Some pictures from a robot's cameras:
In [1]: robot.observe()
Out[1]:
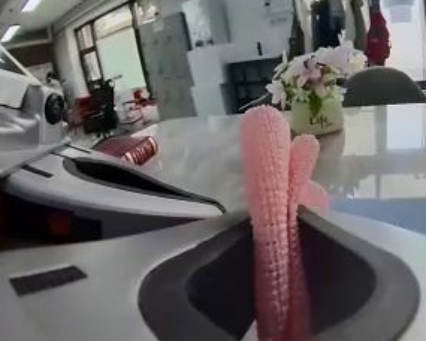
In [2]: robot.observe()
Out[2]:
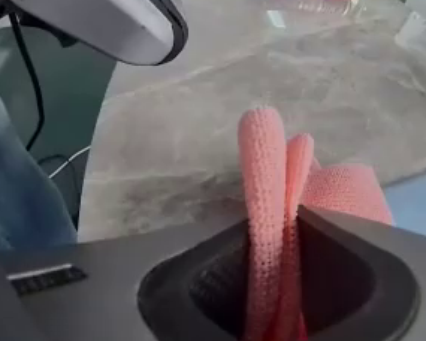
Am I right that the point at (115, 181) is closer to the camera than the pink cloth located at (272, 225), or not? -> No.
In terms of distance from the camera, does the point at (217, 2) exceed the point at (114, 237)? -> Yes.
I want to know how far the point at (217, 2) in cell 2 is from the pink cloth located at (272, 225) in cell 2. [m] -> ~0.3 meters.
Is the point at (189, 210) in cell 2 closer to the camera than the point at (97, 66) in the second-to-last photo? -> Yes.
